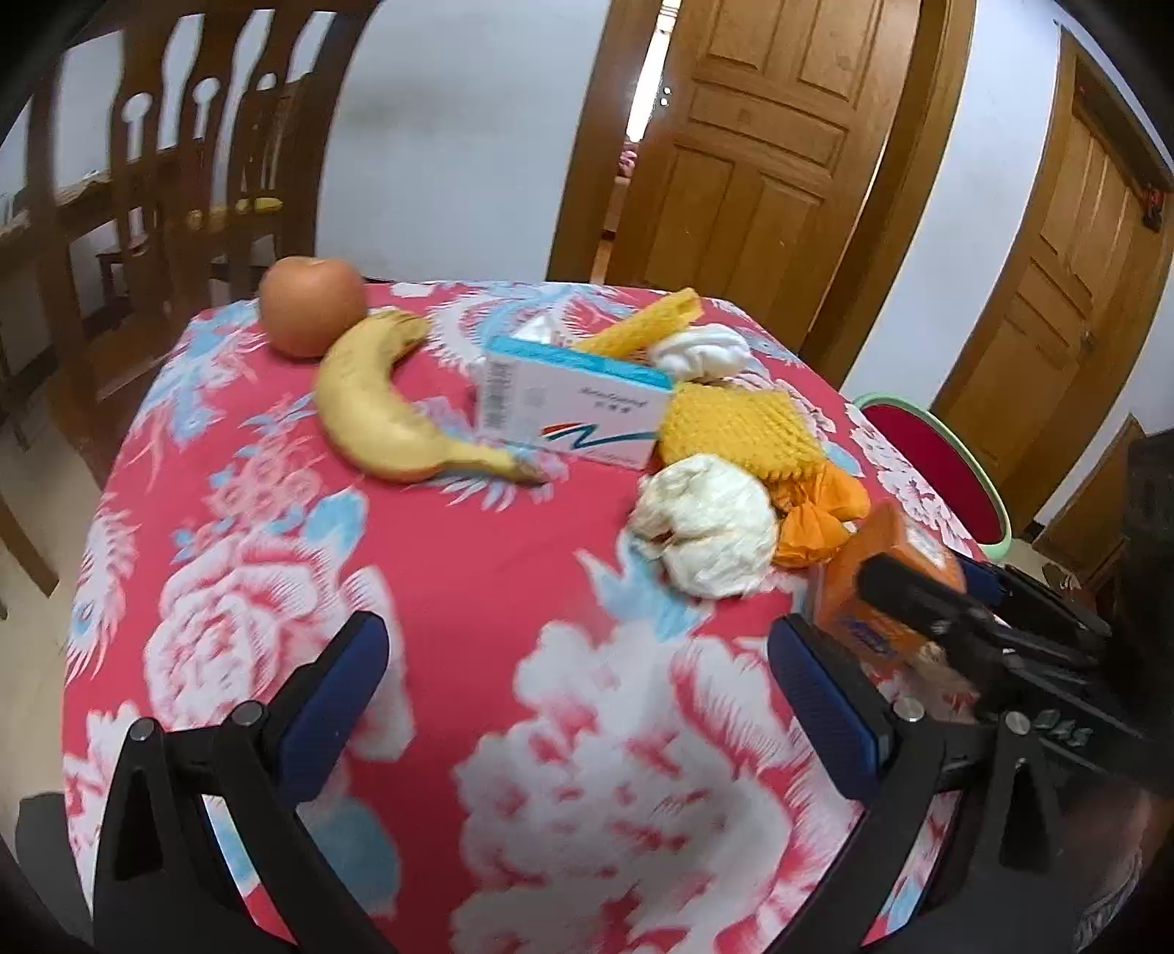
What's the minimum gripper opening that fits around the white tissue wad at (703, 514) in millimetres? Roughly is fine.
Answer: Approx. 60 millimeters.
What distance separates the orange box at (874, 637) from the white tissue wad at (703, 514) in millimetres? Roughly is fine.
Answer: Approx. 86 millimeters.
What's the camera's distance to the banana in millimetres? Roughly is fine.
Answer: Approx. 174 millimeters.
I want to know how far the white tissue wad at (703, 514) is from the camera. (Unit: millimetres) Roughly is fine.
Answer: Approx. 165 millimeters.
